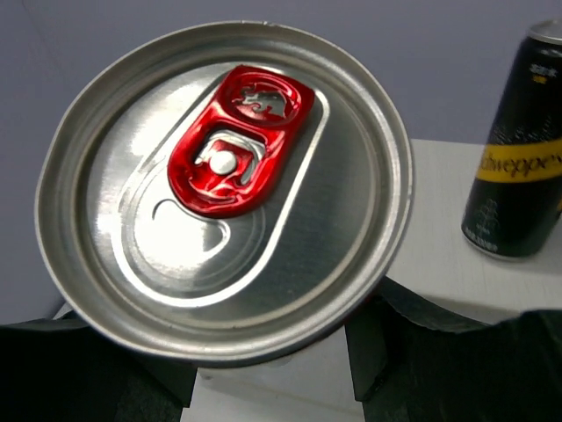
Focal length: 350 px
[request] If I'm looking through this camera, how far away is point x=412, y=254 (cm)? A rough figure will do. Reply in plain English.
[reply] The distance between the lens and point x=412, y=254 is 27 centimeters.
[request] What's the distance from my viewpoint to point x=75, y=178 (cm)? A rough figure will do. Reply in plain English.
[reply] Along the camera's viewing axis, point x=75, y=178 is 8 centimeters out.
[request] depth of point x=229, y=338
Use cm. A rough figure will do. Reply in plain English.
[reply] From the lens, point x=229, y=338 is about 6 centimeters away.
[request] Roughly how far is point x=449, y=112 from point x=229, y=338 in the actual scene (cm)? A rough figure will do. Reply in plain English.
[reply] The actual distance between point x=449, y=112 and point x=229, y=338 is close to 54 centimeters.
[request] Quick one: depth of point x=449, y=112 (cm)? A rough figure will do. Reply in plain English.
[reply] The distance from the camera to point x=449, y=112 is 51 centimeters.
[request] What's the depth of point x=318, y=226 in this frame (cm)? A rough figure will do. Reply in plain English.
[reply] The camera sees point x=318, y=226 at a depth of 7 centimeters.
